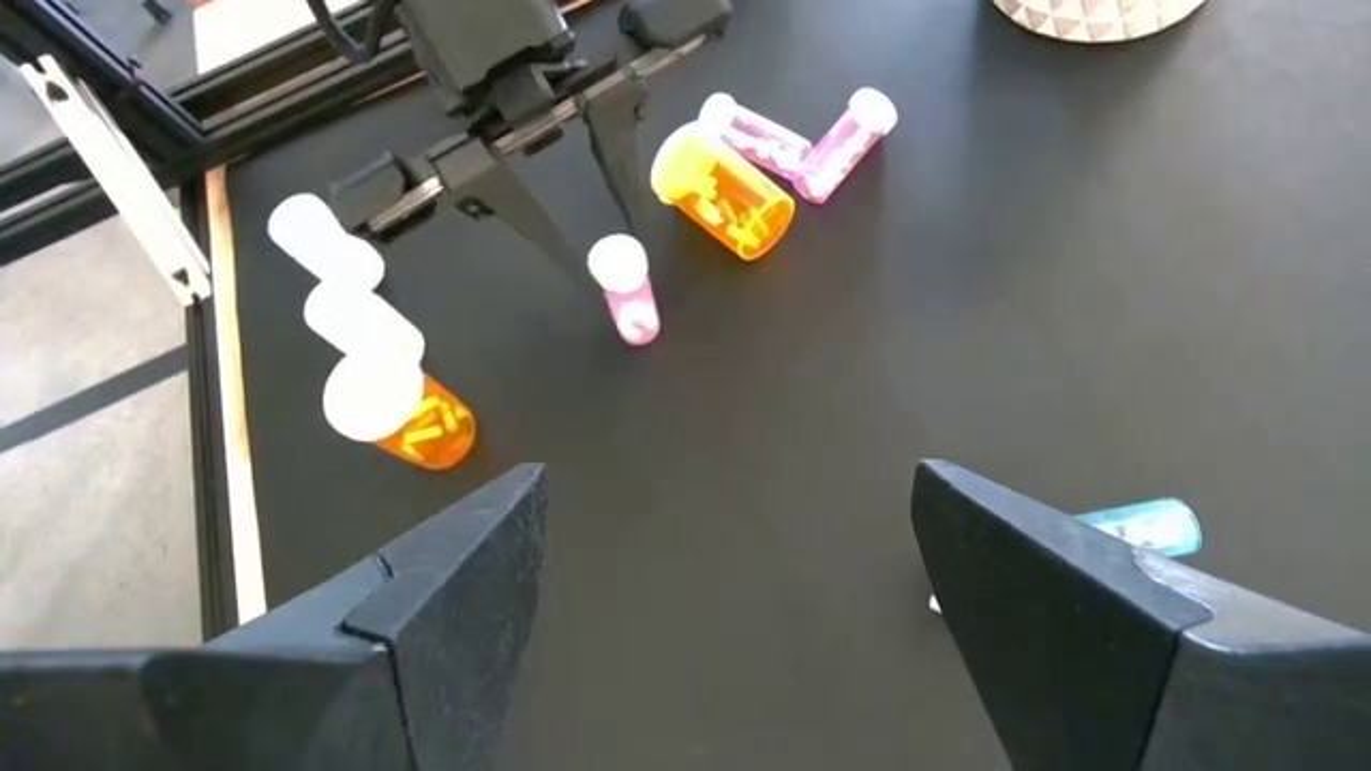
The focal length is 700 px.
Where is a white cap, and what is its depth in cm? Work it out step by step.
Position in the image: (373, 388)
Endpoints: (363, 442), (380, 356)
Apparent span = sqrt((380 - 363)**2 + (442 - 356)**2) = 88 px
Physical span ~ 4.0 cm
Depth = focal length * physical span / apparent span = 700 * 4.0 / 88 = 31.8 cm
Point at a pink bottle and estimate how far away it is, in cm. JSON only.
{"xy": [615, 260], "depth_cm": 30.5}
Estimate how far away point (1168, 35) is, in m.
0.374
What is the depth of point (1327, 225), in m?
0.316
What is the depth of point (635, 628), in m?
0.310
